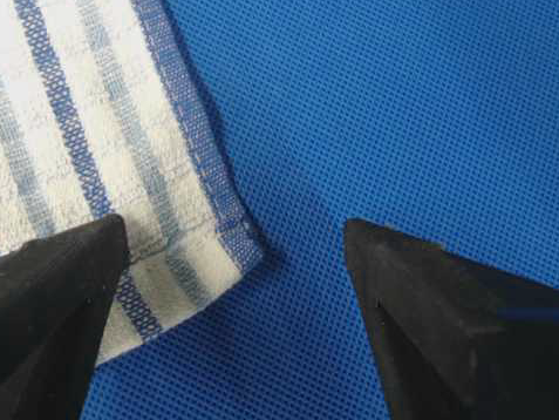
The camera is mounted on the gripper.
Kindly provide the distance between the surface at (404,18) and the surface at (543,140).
Approx. 0.047 metres.
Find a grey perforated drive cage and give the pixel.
I don't see the grey perforated drive cage anywhere in the frame.
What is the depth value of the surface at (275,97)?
Approx. 0.186 metres.
